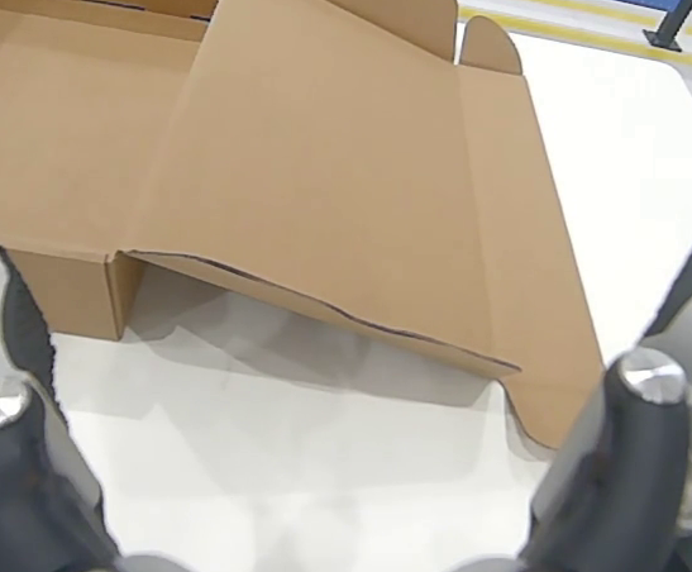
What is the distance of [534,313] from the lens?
36.5 cm

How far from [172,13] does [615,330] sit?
0.42 m

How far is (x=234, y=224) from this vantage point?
0.29m

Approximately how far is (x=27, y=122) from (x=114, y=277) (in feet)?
0.63

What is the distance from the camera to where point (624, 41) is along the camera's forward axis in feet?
7.34

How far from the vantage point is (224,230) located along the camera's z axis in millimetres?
286

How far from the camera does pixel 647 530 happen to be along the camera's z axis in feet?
0.23

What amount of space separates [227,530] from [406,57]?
36.8cm

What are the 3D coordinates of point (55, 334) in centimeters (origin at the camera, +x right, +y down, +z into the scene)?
(-14.8, 2.5, 30.7)

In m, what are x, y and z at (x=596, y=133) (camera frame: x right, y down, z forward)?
(0.208, -0.125, 0.493)

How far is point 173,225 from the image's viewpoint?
0.28 m

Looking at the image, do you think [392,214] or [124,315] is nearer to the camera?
[124,315]

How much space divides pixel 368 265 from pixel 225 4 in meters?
0.22

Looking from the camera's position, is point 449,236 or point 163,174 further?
point 449,236

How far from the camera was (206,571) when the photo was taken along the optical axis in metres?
0.26

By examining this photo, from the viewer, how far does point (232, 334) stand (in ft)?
1.07

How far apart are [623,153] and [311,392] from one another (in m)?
0.33

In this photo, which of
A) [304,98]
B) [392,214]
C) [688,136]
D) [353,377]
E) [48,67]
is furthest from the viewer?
[688,136]

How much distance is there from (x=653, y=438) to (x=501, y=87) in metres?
0.47

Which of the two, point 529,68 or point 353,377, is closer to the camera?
point 353,377

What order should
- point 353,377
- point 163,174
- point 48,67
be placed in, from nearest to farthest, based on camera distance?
point 163,174 < point 353,377 < point 48,67

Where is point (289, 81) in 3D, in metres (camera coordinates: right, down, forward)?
(-0.036, -0.131, 0.379)

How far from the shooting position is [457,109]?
463 millimetres
